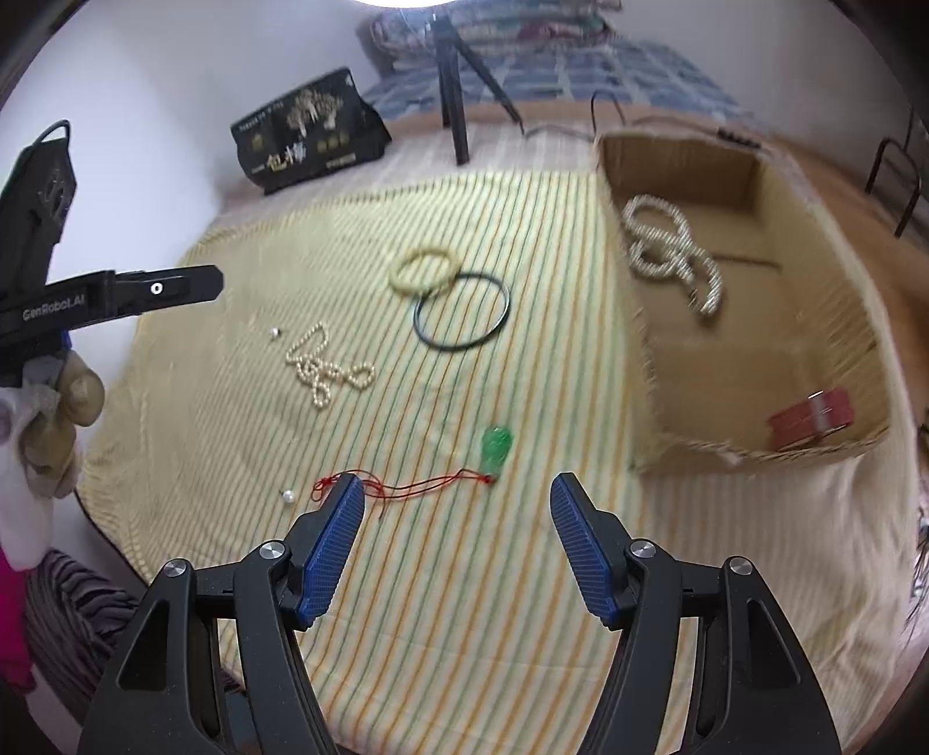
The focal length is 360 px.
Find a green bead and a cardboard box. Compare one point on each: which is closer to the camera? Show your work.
Green bead: at (498, 439), depth ≈ 20.2 cm
Cardboard box: at (714, 365), depth ≈ 17.8 cm
Compare the depths: 17.8 < 20.2
Answer: cardboard box
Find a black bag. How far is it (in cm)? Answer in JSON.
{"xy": [320, 129], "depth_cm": 38.4}
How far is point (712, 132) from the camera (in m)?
0.308
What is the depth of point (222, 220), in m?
0.487
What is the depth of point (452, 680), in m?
0.144
